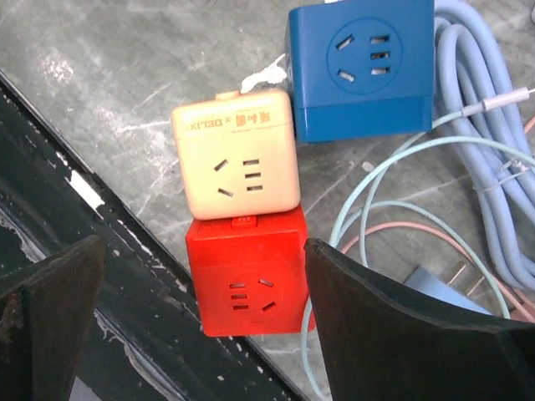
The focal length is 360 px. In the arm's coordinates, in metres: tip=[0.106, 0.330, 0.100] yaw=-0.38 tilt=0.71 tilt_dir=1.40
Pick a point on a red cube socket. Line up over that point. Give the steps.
Red cube socket: at (246, 250)
Where the gripper would land: (216, 226)
Error right in the picture ≈ 0.016 m
Error up in the picture ≈ -0.010 m
Picture right, in the arm's axes = (cos(yaw), sin(yaw)) = (cos(-0.38), sin(-0.38)) = (0.929, -0.371)
Picture up, in the arm's axes = (-sin(yaw), cos(yaw)) = (0.371, 0.929)
Move = error right × picture right + error up × picture up = 0.016 × (0.929, -0.371) + (-0.010) × (0.371, 0.929) = (0.011, -0.015) m
Goal = tip + move = (0.106, 0.330) + (0.011, -0.015) = (0.117, 0.315) m
Length of the move = √(0.011² + (-0.015)²) = 0.019 m
Lined up to begin with (within 0.02 m)? 0.019 < 0.02, so yes
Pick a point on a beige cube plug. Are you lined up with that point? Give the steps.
Beige cube plug: at (233, 129)
Where the gripper would land: (216, 226)
Error right in the picture ≈ 0.008 m
Error up in the picture ≈ 0.046 m
Picture right, in the arm's axes = (cos(yaw), sin(yaw)) = (cos(-0.38), sin(-0.38)) = (0.929, -0.371)
Picture up, in the arm's axes = (-sin(yaw), cos(yaw)) = (0.371, 0.929)
Move = error right × picture right + error up × picture up = 0.008 × (0.929, -0.371) + 0.046 × (0.371, 0.929) = (0.024, 0.040) m
Goal = tip + move = (0.106, 0.330) + (0.024, 0.040) = (0.130, 0.370) m
Length of the move = √(0.024² + 0.040²) = 0.047 m
Lined up (within 0.02 m)? 0.047 ≥ 0.02, so no
